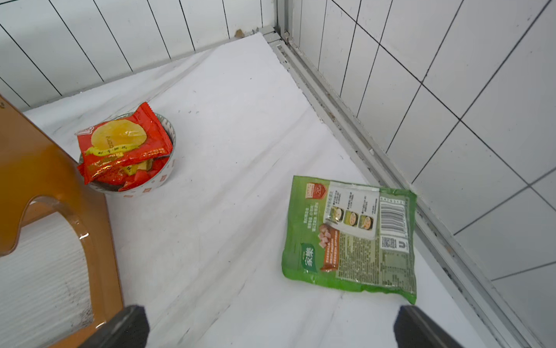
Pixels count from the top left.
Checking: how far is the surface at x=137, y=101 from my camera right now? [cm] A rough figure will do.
Approximately 43 cm.
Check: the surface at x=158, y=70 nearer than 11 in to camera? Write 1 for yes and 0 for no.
0
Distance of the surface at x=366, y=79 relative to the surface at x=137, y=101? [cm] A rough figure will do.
Approximately 38 cm.
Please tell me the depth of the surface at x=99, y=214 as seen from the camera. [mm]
Approximately 314 mm.
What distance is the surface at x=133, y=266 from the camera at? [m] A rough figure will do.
Approximately 0.30 m.
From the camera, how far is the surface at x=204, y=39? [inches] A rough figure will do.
Approximately 20 in.
